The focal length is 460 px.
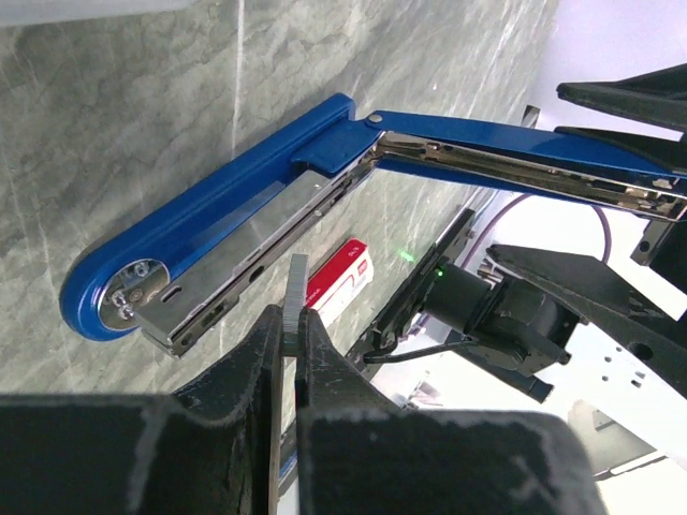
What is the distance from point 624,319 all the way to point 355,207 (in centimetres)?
15.5

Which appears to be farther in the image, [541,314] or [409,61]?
[541,314]

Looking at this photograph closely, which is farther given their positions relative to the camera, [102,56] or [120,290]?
[120,290]

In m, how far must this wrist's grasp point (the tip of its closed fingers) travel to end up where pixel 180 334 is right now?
0.036

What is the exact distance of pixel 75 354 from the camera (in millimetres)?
157

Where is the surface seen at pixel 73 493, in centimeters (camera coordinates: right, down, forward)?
(-1.8, 1.6, 2.9)

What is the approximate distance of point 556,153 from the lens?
20.1 centimetres

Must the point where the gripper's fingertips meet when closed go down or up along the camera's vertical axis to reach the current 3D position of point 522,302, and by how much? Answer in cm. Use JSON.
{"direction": "down", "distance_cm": 2.4}

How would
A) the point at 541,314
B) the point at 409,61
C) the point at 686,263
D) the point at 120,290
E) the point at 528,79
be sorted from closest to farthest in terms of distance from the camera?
the point at 120,290
the point at 686,263
the point at 409,61
the point at 541,314
the point at 528,79

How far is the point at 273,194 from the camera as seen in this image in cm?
18.8

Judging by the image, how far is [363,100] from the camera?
0.793 ft

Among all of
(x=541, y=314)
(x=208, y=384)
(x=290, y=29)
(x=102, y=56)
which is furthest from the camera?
(x=541, y=314)

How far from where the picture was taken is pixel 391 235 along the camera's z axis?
37.7 cm

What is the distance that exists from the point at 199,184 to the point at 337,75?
0.087 metres

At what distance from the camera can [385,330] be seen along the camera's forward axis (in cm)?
46.9

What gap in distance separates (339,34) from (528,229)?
0.651 meters

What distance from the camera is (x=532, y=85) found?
0.543 metres

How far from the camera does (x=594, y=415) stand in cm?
85.5

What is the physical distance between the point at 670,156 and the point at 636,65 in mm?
399

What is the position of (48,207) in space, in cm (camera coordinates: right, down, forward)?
(-8.3, -1.4, 12.4)

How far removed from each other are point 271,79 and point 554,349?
1.226 ft

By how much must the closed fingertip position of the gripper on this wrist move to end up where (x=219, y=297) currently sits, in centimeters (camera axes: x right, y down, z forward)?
(-2.5, -0.5, 0.4)

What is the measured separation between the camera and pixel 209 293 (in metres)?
0.149

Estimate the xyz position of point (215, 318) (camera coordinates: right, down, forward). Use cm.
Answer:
(-4.4, 2.0, 15.4)

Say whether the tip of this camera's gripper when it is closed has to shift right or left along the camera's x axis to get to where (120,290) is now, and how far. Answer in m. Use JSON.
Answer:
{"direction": "left", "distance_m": 0.056}

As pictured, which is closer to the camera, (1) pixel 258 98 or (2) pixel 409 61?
(1) pixel 258 98

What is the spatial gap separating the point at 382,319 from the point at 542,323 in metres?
0.149
